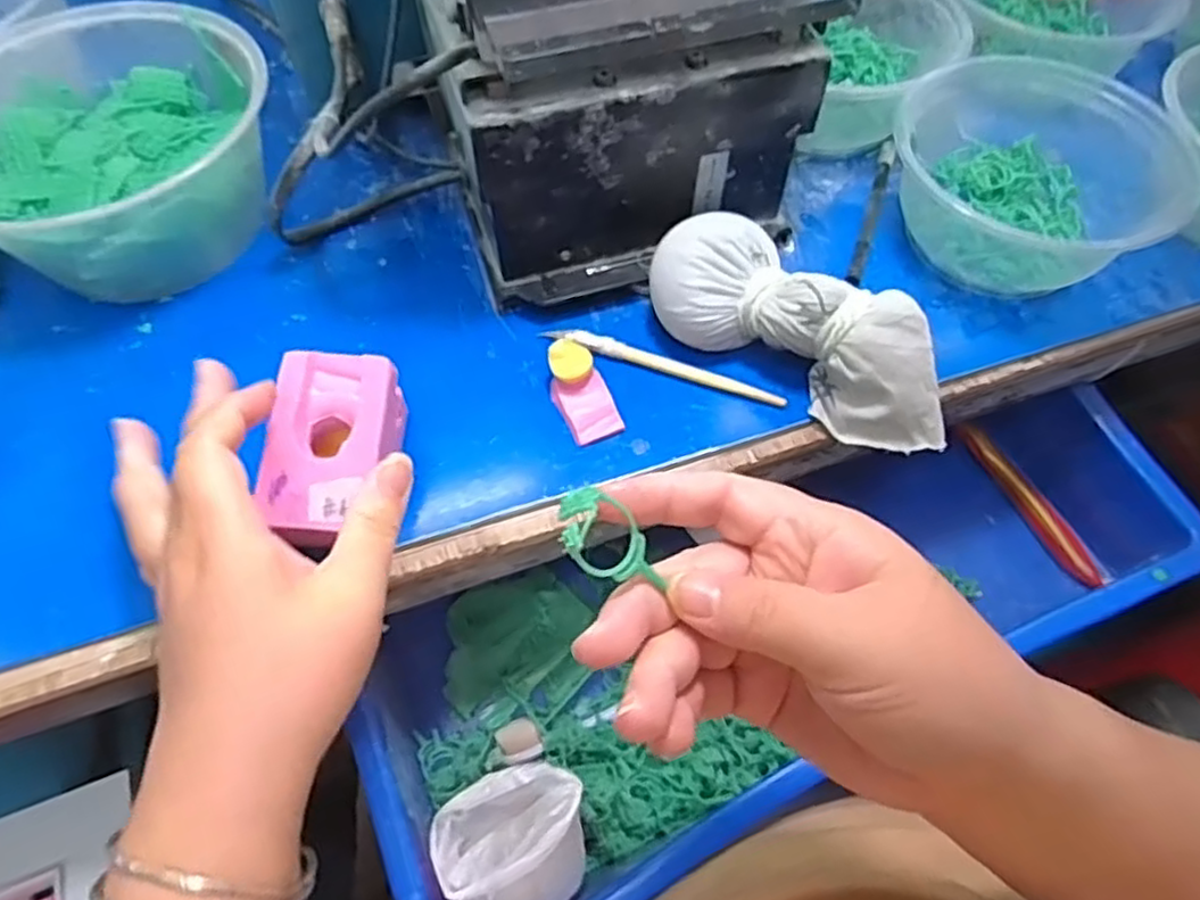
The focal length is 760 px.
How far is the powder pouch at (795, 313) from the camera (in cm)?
34.3
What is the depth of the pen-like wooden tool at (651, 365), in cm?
36.0
